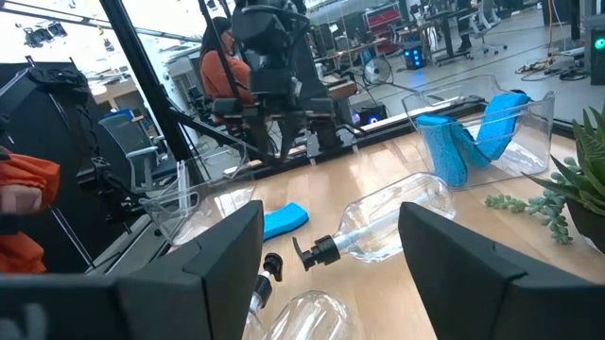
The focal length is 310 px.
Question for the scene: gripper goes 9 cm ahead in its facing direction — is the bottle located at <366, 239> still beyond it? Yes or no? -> Yes
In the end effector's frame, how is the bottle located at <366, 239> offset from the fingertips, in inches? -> Go 2.5 in right, 5.7 in down and 8.1 in forward.
